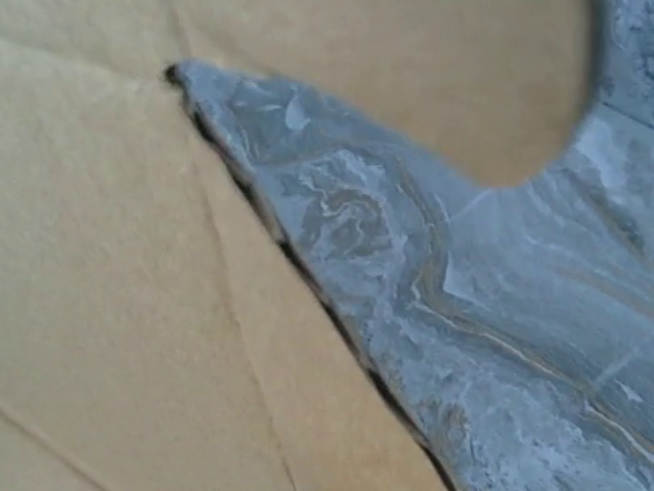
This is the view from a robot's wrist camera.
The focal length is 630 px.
Comparing how far point (x=279, y=298) and point (x=649, y=13) are from the camera, the farther is point (x=649, y=13).
When point (x=389, y=145) and point (x=452, y=266) are compared by camera distance, the farther is point (x=389, y=145).
Comparing point (x=219, y=287) and point (x=421, y=180), the smaller distance from the camera belongs to point (x=219, y=287).
The scene depth at point (x=191, y=277) is 9 centimetres.
